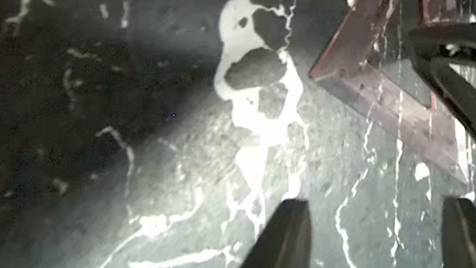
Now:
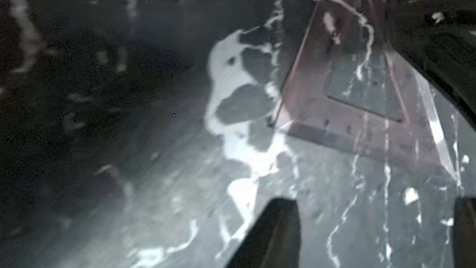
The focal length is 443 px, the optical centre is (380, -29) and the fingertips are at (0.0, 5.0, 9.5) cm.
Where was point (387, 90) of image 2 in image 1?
[403, 62]
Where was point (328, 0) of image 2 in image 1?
out of view
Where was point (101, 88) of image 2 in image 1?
[103, 44]
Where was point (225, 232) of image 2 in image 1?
[231, 201]
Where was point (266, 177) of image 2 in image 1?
[275, 147]
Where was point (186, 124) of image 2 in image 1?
[194, 87]
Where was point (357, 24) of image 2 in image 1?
out of view
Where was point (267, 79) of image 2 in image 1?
[280, 44]
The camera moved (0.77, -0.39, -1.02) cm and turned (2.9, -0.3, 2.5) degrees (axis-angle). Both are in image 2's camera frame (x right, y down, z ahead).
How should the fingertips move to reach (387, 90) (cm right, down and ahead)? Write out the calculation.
Same point in image 1: (403, 62)
Lens distortion: small
Without the rotation = (403, 62) rotated by (-2.9, 0.3, -2.5) degrees = (410, 84)
Disparity in x = 410 - 387 = 23 px
Pixels from centre = 410 - 380 = 30 px
Depth = (focal length · move right - pixels from centre · move ahead) / disparity = (443 · 0.77 - 30 · (-1.02)) / 23 = (341.11 - (-30.6)) / 23 = 371.71 / 23 = 16.2 cm
Right of the camera ≈ 0.3 cm
Down from the camera ≈ 4.1 cm
From the fingertips = (right, down, depth) - fingertips = (0.3, 4.1, 16.2) - (0.0, 5.0, 9.5) = (0.3, -0.9, 6.7) cm
Between the fingers? no
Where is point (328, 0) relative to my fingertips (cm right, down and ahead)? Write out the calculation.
Same point in image 1: out of view, so can't triangulate
Depth ≈ 14.9 cm
Right of the camera = (x - centre x) · depth / focal length = (328 - 380) · 14.9 / 443 = -1.7 cm
Down from the camera = (y - centre y) · depth / focal length = (0 - (-29)) · 14.9 / 443 = 1.0 cm
From the fingertips = (right, down, depth) - fingertips = (-1.7, 1.0, 14.9) - (0.0, 5.0, 9.5) = (-1.7, -4.0, 5.4) cm
Between the fingers? no
